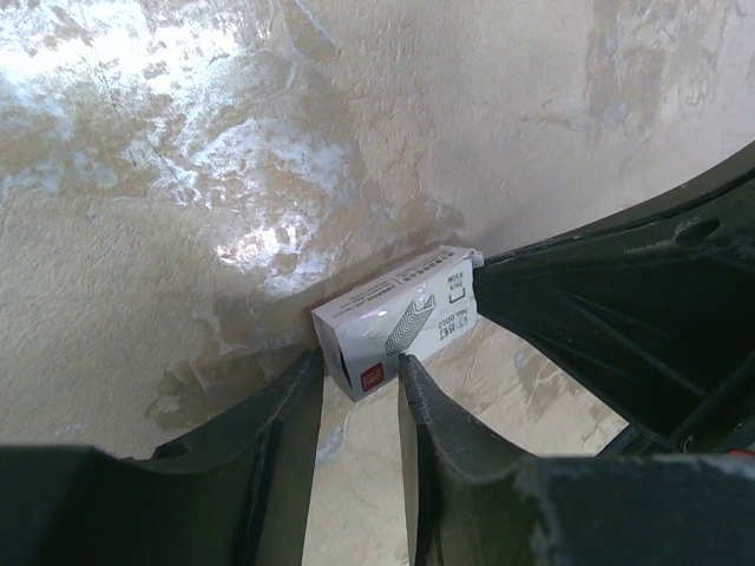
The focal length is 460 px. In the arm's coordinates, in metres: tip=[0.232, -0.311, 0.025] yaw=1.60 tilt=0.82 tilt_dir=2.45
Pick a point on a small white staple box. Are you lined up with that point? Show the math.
Small white staple box: at (415, 309)
Spot straight below the gripper: (359, 362)
Offset right in the image ≈ 0.017 m
Offset up in the image ≈ 0.016 m
Image right, in the arm's axes = (cos(yaw), sin(yaw)) = (cos(1.60), sin(1.60)) = (-0.029, 1.000)
Image up, in the arm's axes = (-sin(yaw), cos(yaw)) = (-1.000, -0.029)
Move = offset right * image right + offset up * image up = 0.017 * (-0.029, 1.000) + 0.016 * (-1.000, -0.029) = (-0.016, 0.017) m
Target = tip + move = (0.232, -0.311) + (-0.016, 0.017) = (0.216, -0.294) m
Distance to move = sqrt((-0.016)^2 + 0.017^2) = 0.023 m
Lined up (within 0.02 m)? 0.023 >= 0.02, so no
